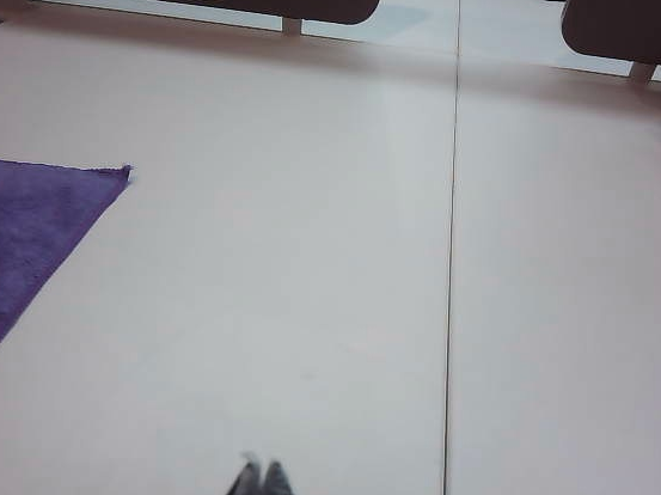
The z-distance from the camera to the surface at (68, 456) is 20.9 centimeters.
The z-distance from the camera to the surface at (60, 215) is 32.6 centimeters.
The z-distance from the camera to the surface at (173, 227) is 33.3 centimeters.
